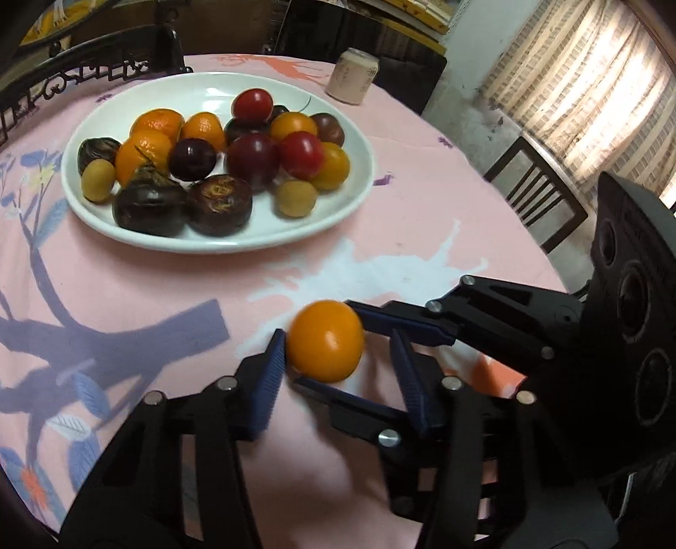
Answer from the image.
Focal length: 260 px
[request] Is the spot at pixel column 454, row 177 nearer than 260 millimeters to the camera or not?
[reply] No.
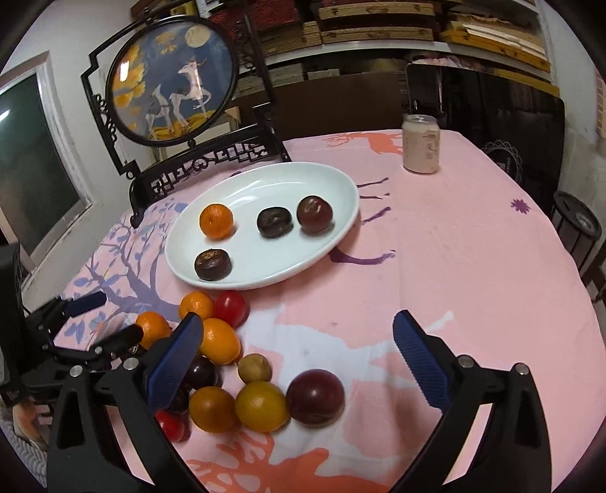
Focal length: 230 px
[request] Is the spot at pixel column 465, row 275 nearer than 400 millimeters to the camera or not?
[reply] Yes.
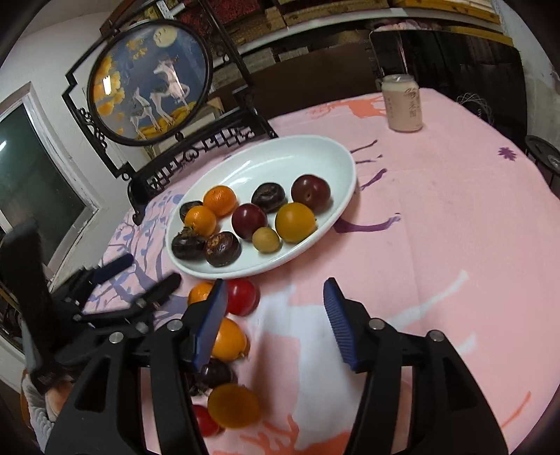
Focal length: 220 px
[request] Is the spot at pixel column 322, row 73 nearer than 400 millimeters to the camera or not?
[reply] No.
